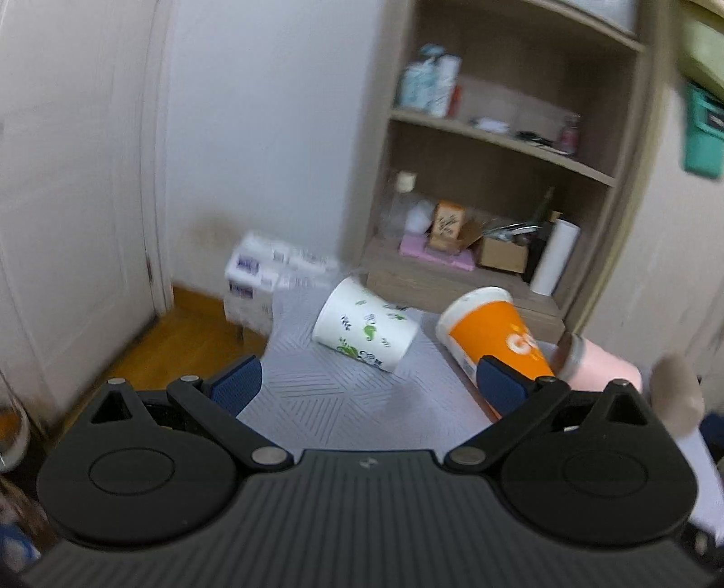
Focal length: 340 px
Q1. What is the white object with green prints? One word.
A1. Cup

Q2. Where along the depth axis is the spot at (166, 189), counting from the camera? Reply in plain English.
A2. Depth: 1.110 m.

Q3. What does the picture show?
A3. A dark two-fingered gripper faces a table with several cups lying on their sides, with a wooden shelf unit behind it.

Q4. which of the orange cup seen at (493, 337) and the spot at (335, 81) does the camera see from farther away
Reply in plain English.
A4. I think the spot at (335, 81).

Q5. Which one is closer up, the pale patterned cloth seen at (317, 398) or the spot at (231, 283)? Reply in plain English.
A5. Looks like the pale patterned cloth seen at (317, 398).

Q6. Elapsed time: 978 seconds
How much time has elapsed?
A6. 978 seconds have elapsed.

